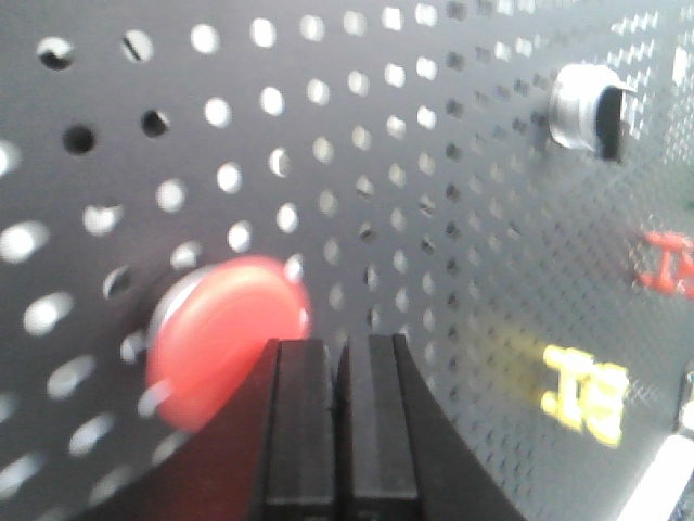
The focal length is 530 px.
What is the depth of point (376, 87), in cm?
16.5
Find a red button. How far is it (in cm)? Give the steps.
Position in the image: (244, 304)
Endpoints: (167, 382), (287, 279)
Apparent size = √((287 - 167)² + (382 - 279)²) = 158 px
Real size ≈ 3.7 cm
Distance = focal length × real size / apparent size = 530 × 3.7 / 158 = 12.4 cm
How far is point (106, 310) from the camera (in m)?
0.13
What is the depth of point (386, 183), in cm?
17.7
